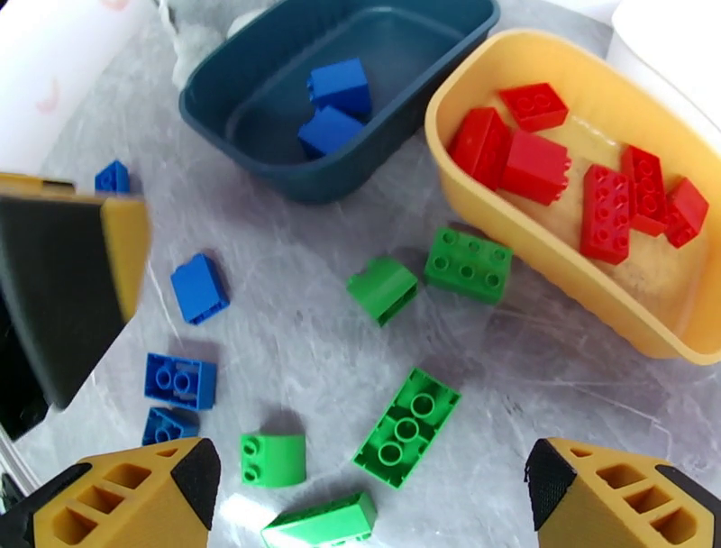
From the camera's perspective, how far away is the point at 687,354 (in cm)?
14.1

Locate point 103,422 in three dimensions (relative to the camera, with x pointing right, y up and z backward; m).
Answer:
(-0.218, -0.118, -0.232)

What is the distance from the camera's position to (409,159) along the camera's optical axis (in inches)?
10.28

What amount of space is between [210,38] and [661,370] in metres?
0.453

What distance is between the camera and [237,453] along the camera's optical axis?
0.715ft

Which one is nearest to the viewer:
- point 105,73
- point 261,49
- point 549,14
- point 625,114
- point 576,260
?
point 576,260

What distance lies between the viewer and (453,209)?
0.247 m

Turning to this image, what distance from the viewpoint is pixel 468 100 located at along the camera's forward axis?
0.224 metres

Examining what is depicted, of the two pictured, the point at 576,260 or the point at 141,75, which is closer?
the point at 576,260

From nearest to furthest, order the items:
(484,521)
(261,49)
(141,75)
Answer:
(484,521) → (261,49) → (141,75)

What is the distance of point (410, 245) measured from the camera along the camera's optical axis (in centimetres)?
24.4

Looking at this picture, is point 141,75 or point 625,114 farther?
point 141,75

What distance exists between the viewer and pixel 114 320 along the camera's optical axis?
0.088 metres

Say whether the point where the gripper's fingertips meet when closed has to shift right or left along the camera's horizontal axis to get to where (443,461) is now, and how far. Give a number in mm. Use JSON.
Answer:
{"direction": "right", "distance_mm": 42}

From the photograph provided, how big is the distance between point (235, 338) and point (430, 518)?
171 mm

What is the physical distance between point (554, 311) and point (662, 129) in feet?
0.546

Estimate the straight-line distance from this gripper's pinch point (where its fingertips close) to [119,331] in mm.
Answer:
81

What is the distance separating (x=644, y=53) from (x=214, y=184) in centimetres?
37.5

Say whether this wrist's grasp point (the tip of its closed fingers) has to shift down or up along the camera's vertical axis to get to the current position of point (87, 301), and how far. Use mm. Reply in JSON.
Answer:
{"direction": "up", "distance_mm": 43}

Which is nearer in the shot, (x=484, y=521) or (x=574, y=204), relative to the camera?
(x=484, y=521)

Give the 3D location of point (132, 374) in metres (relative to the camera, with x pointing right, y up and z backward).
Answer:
(-0.183, -0.074, -0.241)

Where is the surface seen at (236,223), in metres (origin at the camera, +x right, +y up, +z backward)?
(-0.097, 0.039, -0.263)

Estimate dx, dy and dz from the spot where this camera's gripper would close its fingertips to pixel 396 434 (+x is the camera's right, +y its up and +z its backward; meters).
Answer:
(0.012, -0.035, -0.102)

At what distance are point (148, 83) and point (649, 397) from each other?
0.562 metres

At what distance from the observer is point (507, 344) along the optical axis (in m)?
0.219

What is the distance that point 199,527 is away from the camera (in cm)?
7.1

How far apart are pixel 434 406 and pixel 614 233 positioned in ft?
0.519
